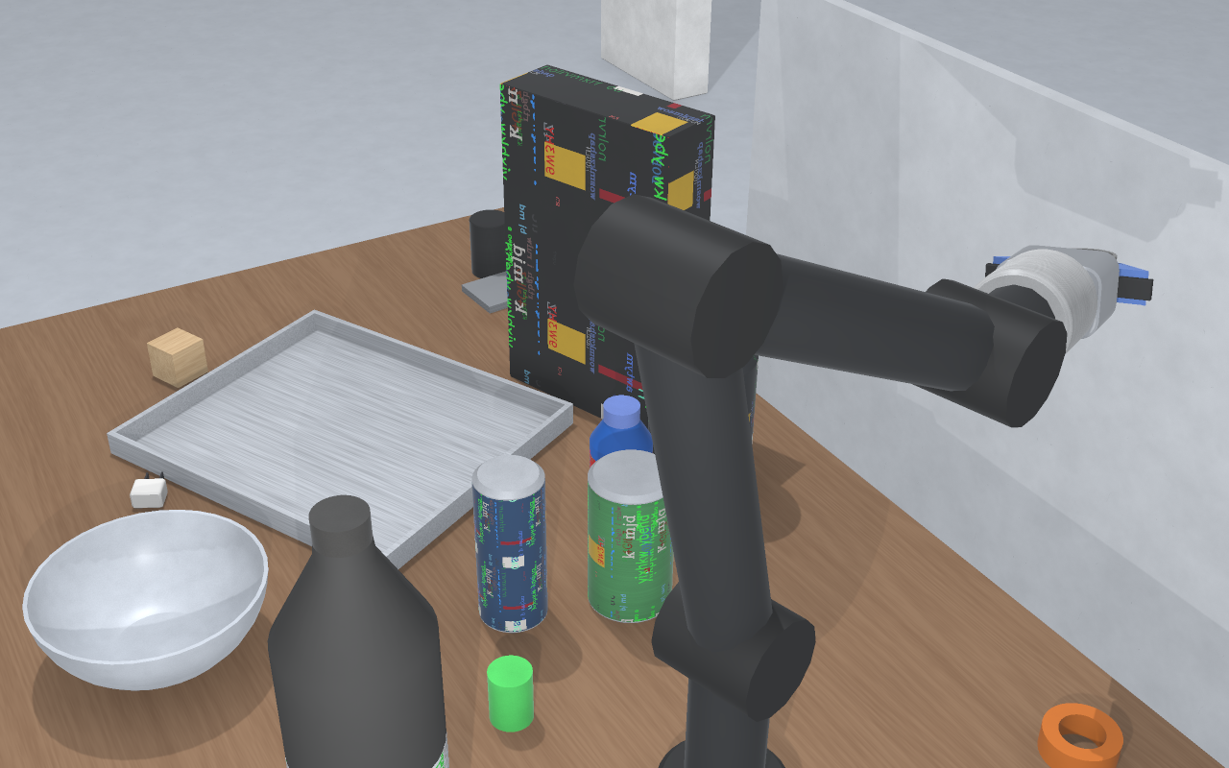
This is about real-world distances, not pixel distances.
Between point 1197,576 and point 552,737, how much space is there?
75.9 cm

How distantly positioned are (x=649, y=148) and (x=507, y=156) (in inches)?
6.55

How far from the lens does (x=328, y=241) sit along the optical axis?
124.92 inches

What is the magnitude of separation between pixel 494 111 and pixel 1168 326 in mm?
2692

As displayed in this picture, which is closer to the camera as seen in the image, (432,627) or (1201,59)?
(432,627)

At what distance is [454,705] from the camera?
3.347ft

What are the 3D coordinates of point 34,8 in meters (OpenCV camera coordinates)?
(-1.845, -1.195, 4.532)

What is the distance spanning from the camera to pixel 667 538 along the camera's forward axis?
1063 mm

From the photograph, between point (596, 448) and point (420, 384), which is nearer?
point (596, 448)

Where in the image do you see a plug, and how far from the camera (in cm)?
(149, 492), 120.2 cm

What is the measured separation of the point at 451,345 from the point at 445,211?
6.274 ft

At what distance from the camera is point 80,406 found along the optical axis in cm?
134.2

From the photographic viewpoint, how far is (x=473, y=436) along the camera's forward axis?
1301 mm

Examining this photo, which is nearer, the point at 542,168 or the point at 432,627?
the point at 432,627

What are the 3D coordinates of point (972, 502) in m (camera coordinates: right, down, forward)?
(0.425, 0.141, 1.696)

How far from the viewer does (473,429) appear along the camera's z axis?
1.310m

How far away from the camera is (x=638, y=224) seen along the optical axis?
25.87 inches

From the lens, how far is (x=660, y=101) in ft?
3.935

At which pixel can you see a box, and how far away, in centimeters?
(557, 202), 124.8 centimeters
